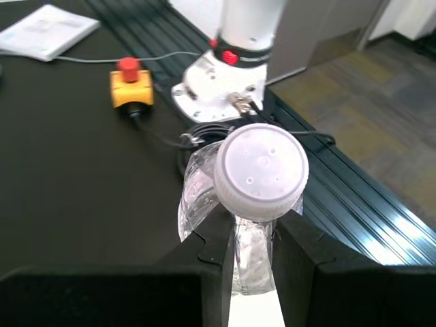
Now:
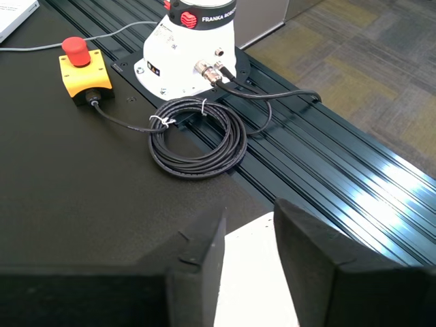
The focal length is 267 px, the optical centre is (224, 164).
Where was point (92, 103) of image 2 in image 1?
[134, 114]
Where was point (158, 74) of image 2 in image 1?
[194, 99]
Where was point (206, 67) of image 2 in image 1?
[238, 99]
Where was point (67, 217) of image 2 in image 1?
[96, 210]
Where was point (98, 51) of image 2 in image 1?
[146, 71]
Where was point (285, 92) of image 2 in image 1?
[304, 131]
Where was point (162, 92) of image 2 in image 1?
[195, 114]
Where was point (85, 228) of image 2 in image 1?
[111, 223]
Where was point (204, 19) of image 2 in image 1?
[242, 59]
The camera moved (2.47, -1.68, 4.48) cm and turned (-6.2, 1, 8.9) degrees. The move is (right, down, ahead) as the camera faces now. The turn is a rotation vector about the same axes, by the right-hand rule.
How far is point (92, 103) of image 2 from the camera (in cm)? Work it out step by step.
Same point in image 1: (134, 114)
Lens distortion: small
With the camera's turn undone = (134, 114) rotated by (6.2, -1, -8.9) degrees = (117, 99)
Shift in x = 117 - 92 = 25 px
Pixels from centre = 117 - 224 = -107 px
Depth = (focal length * move right - pixels from centre * move ahead) / shift = (267 * 2.47 - (-107) * 4.48) / 25 = (659.49 - (-479.36)) / 25 = 1138.85 / 25 = 45.6 cm
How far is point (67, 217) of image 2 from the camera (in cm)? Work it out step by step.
Same point in image 1: (96, 210)
Lens distortion: small
With the camera's turn undone = (96, 210) rotated by (6.2, -1, -8.9) degrees = (99, 200)
Shift in x = 99 - 67 = 32 px
Pixels from centre = 99 - 224 = -125 px
Depth = (focal length * move right - pixels from centre * move ahead) / shift = (267 * 2.47 - (-125) * 4.48) / 32 = (659.49 - (-560)) / 32 = 1219.49 / 32 = 38.1 cm
